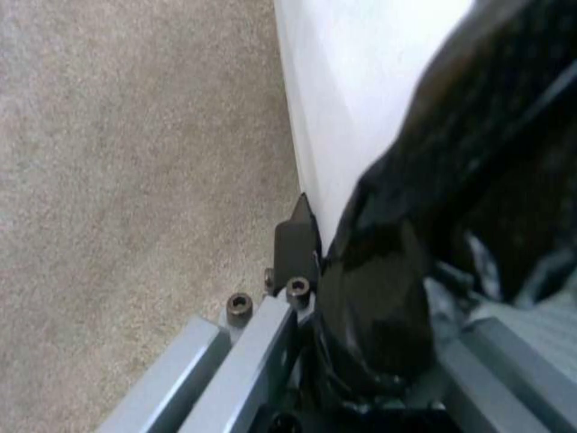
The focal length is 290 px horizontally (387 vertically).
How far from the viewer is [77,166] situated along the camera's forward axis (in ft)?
0.786

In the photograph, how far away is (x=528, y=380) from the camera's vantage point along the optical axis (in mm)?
68

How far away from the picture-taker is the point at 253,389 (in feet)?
0.226

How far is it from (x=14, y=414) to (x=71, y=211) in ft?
0.404

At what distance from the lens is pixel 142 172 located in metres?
0.259

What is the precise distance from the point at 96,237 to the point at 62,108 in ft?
0.271

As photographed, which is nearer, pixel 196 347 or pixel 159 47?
pixel 196 347

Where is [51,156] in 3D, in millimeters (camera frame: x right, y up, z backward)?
(-190, 36, -233)

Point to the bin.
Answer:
[348, 109]

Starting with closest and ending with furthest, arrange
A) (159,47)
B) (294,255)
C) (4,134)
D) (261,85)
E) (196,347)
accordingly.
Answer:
(196,347) → (294,255) → (4,134) → (159,47) → (261,85)

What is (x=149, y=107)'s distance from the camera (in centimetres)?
26.2

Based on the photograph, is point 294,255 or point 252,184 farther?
point 252,184

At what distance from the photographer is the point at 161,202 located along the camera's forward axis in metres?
0.266

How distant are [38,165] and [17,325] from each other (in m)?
0.094

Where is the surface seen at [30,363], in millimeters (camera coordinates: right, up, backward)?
(-202, -86, -228)

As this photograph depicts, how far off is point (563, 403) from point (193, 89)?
28.8 centimetres

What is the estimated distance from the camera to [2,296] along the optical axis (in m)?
0.221

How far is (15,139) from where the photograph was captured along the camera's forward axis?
0.224m
